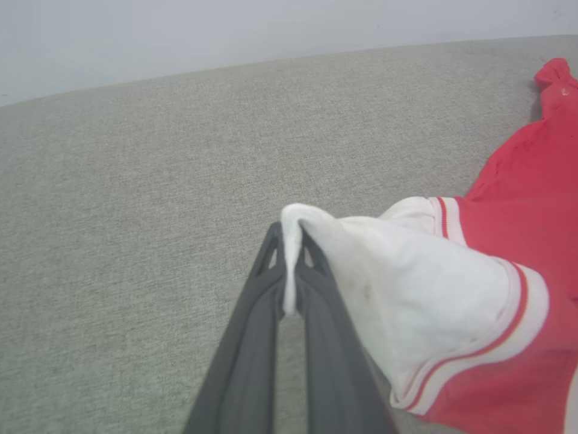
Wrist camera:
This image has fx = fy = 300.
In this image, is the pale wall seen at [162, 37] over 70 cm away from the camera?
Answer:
No.
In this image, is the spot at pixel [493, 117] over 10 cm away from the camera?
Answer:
Yes.
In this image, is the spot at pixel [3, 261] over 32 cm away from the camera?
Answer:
No.
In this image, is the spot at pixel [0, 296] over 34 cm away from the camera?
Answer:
No.
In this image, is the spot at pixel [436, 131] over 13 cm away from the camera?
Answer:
Yes.
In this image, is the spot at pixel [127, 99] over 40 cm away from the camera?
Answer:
No.
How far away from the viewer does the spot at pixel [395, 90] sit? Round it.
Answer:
29 cm.
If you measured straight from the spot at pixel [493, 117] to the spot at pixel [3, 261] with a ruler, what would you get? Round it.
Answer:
40 cm.
